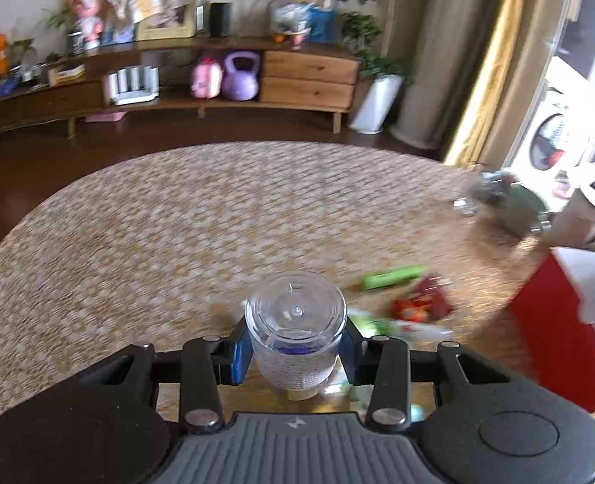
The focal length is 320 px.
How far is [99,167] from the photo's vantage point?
1234mm

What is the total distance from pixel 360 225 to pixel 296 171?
0.147 meters

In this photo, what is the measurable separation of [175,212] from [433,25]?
1.754 meters

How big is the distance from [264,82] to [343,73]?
16.10 inches

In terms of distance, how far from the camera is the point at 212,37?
1.422 meters

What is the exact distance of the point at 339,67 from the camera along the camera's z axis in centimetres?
146.3

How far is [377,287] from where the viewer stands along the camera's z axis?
35.9 centimetres

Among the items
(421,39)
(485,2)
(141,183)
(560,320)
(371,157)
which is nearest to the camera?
(560,320)

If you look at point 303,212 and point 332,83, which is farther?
point 332,83

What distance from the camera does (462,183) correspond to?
0.596 meters

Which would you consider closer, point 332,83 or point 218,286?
point 218,286

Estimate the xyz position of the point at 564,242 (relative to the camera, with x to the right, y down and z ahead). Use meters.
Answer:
(0.526, -0.001, 0.465)

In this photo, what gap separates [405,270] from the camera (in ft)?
1.190

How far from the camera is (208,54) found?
141.5 cm

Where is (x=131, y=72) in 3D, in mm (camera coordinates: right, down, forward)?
(-879, -902, 1357)

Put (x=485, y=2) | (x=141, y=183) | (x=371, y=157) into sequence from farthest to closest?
(x=485, y=2) → (x=371, y=157) → (x=141, y=183)

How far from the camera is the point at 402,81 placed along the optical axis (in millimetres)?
1638

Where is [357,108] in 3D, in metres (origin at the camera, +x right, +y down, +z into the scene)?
(0.348, -0.767, 1.712)

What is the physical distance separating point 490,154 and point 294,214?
5.595 ft

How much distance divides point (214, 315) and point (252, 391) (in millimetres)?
85

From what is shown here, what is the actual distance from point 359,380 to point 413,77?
194.2cm

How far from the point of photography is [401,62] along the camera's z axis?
161.0cm

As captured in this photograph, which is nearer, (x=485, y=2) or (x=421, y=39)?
(x=485, y=2)
